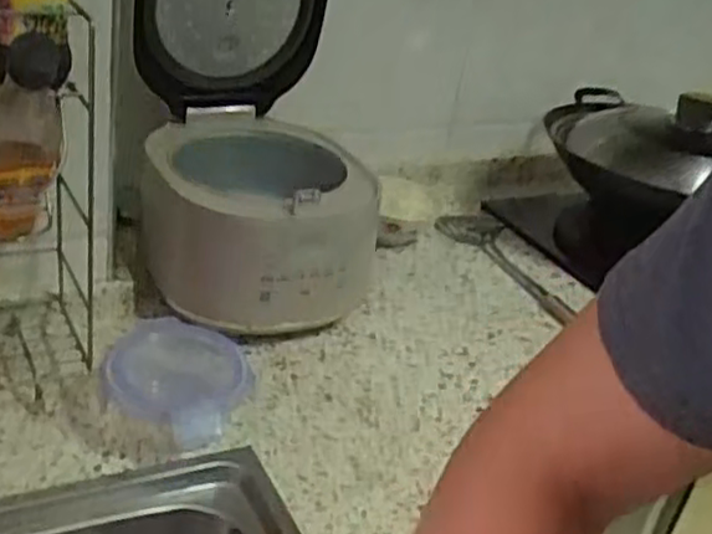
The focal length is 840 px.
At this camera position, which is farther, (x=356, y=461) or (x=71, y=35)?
(x=356, y=461)

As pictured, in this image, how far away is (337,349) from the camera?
35.62 inches

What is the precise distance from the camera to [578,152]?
3.951ft

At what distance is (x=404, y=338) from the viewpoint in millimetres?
951

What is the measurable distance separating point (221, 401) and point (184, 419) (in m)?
0.038

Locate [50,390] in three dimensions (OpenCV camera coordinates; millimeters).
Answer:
(-286, 116, 761)

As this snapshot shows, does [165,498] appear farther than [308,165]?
No

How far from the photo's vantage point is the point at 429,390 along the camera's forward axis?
2.853 ft

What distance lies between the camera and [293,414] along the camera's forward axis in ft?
2.639

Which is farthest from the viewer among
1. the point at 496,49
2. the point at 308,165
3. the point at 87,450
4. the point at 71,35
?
the point at 496,49

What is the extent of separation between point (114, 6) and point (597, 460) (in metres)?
0.637

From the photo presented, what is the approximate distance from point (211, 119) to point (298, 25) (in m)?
0.181

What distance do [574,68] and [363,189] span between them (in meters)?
0.551

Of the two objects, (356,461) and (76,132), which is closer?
(76,132)

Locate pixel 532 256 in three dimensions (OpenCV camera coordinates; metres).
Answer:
(0.233, -0.015, 1.164)

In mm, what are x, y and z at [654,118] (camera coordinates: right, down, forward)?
(404, -205, 1206)

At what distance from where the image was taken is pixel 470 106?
1.290 meters

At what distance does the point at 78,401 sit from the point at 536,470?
0.533 m

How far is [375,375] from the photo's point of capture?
87.6cm

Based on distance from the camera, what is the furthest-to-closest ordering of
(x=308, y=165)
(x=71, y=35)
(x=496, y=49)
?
(x=496, y=49)
(x=308, y=165)
(x=71, y=35)

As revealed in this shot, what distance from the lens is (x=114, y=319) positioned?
880 millimetres

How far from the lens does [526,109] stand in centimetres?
136.9

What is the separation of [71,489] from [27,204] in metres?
0.233
